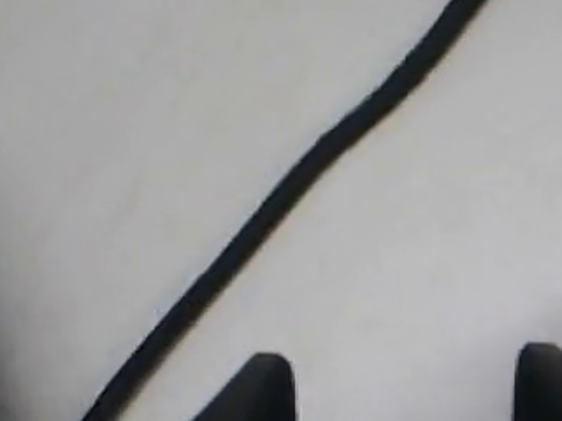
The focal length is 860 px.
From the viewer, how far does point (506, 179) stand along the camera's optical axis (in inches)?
8.64

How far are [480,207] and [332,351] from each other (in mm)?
56

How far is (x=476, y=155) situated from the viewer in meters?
0.22

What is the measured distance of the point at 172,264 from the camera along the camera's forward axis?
0.854 ft

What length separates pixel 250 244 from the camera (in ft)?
0.82

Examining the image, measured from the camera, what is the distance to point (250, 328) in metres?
0.25

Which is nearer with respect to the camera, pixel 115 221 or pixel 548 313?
pixel 548 313

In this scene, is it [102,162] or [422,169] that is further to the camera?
[102,162]

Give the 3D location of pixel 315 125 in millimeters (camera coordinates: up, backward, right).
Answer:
(24, -245, 10)

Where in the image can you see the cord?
(338,141)

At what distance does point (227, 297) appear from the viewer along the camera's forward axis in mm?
252

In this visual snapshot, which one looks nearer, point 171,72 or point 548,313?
point 548,313

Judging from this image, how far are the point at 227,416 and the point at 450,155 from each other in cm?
14.5

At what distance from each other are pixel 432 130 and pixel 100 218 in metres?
0.11

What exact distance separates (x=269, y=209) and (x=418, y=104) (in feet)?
0.17

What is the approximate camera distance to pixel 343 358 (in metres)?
0.23

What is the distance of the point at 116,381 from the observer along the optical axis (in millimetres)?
263

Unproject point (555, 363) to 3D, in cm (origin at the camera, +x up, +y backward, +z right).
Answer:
(-1.9, -10.6, 3.5)
